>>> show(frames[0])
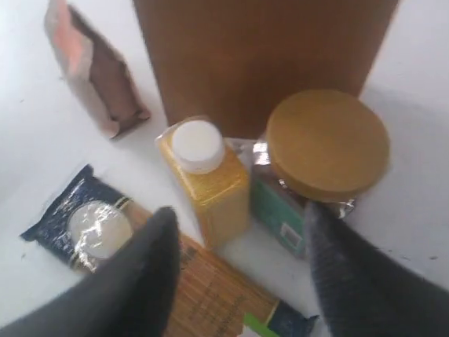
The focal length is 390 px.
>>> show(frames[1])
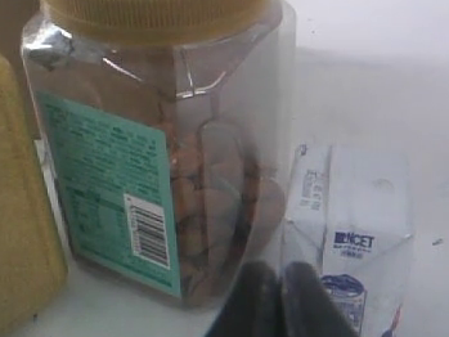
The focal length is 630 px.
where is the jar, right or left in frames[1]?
left
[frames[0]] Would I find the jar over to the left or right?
right
